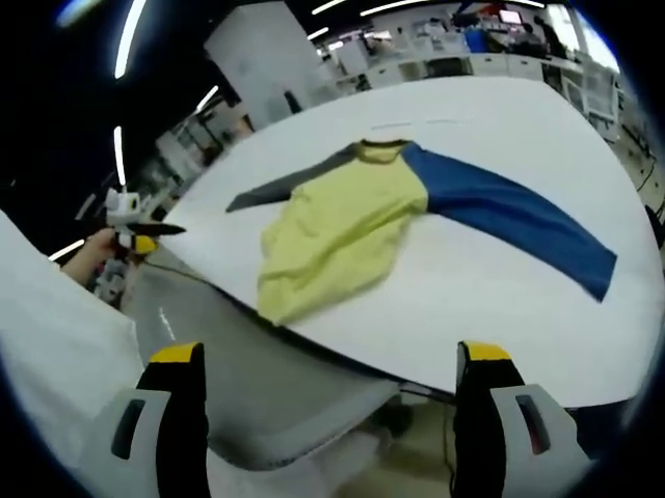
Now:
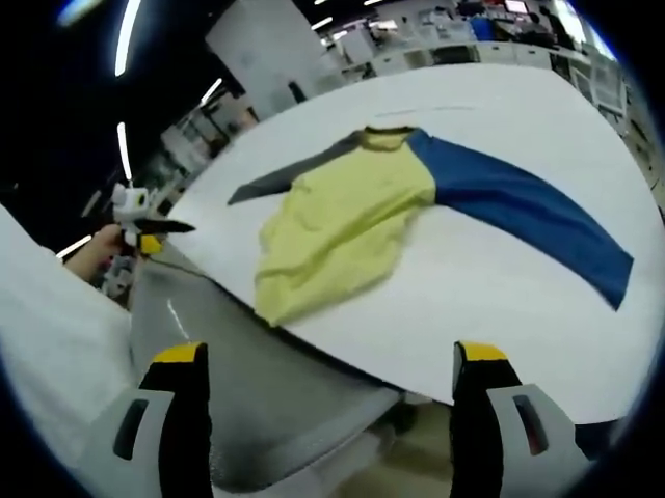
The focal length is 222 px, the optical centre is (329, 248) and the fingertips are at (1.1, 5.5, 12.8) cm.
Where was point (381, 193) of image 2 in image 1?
[377, 202]
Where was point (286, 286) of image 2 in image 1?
[289, 288]
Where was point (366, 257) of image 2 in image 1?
[364, 259]
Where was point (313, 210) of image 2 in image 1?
[312, 217]
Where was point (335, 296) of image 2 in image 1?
[335, 296]
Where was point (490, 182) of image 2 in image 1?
[479, 191]
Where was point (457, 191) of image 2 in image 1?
[448, 199]
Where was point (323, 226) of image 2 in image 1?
[322, 232]
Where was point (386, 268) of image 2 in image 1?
[383, 270]
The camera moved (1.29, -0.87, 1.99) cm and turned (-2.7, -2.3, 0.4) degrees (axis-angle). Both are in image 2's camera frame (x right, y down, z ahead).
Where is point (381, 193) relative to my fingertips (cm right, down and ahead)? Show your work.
Match in image 1: (377, 202)
Lens distortion: small
Corrected for the turn = (377, 202) rotated by (2.7, 2.3, -0.4) degrees = (387, 190)
Disparity in x = 387 - 381 = 6 px, too small to triangulate
Estimated depth ≈ 30.3 cm
Right of the camera ≈ 7.5 cm
Down from the camera ≈ -7.9 cm
From the fingertips = (right, down, depth) - fingertips = (7.5, -7.9, 30.3) - (1.1, 5.5, 12.8) = (6.4, -13.4, 17.5) cm
Between the fingers? no
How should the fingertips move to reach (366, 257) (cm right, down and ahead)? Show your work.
Match in image 1: (364, 259)
Lens distortion: small
Corrected for the turn = (364, 259) rotated by (2.7, 2.3, -0.4) degrees = (373, 248)
Disparity in y = 248 - 257 = -9 px, too small to triangulate
Estimated depth ≈ 25.9 cm
Right of the camera = (x - centre x) · depth / focal length = (366 - 329) · 25.9 / 222 = 4.3 cm
Down from the camera = (y - centre y) · depth / focal length = (257 - 248) · 25.9 / 222 = 1.1 cm
From the fingertips = (right, down, depth) - fingertips = (4.3, 1.1, 25.9) - (1.1, 5.5, 12.8) = (3.2, -4.4, 13.1) cm
Between the fingers? no
